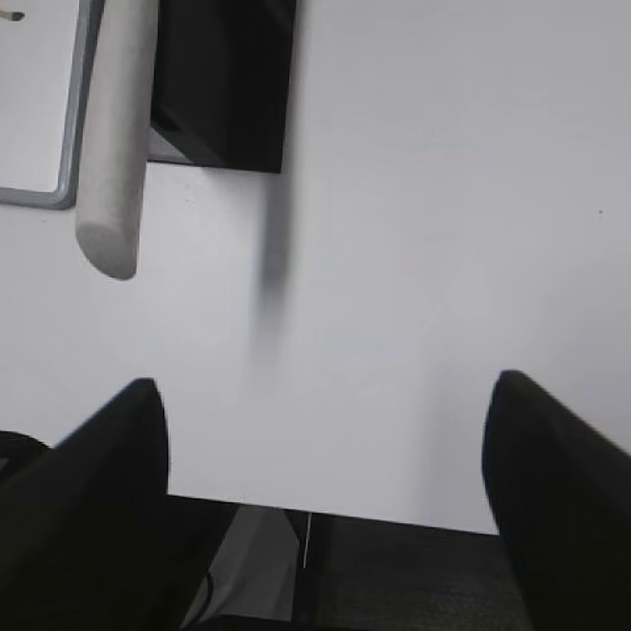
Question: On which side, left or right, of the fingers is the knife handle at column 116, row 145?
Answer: Left, no doubt.

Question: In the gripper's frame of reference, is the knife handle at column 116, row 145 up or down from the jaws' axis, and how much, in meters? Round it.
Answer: It's 0.03 meters up.

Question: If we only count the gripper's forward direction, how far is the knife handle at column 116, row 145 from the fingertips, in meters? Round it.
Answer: Approximately 0.13 meters.

